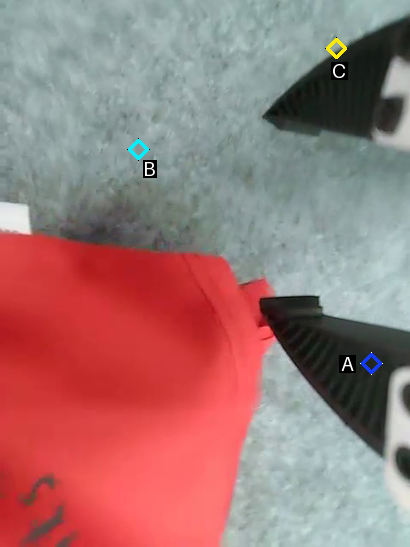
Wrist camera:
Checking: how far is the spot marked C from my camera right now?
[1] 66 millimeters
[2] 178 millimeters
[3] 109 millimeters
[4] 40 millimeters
2
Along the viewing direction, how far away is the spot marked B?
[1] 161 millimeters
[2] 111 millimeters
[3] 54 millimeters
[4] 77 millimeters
1
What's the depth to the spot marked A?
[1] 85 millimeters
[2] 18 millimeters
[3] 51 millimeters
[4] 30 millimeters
1
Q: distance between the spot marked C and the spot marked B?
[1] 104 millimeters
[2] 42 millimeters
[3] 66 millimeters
1
